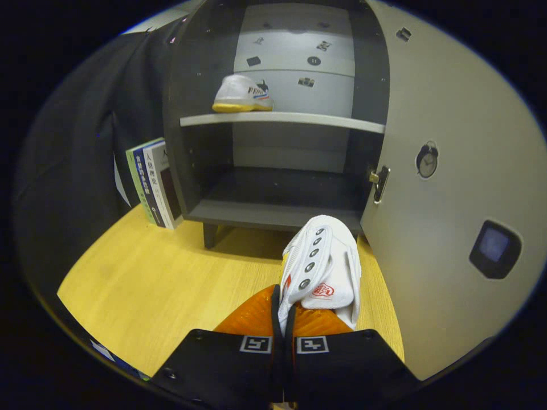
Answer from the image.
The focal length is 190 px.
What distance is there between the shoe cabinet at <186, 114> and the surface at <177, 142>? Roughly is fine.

6 cm

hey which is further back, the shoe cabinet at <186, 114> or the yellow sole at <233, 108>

the shoe cabinet

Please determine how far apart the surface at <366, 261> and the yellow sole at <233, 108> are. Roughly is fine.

43 cm

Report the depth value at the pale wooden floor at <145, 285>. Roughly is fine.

30 cm

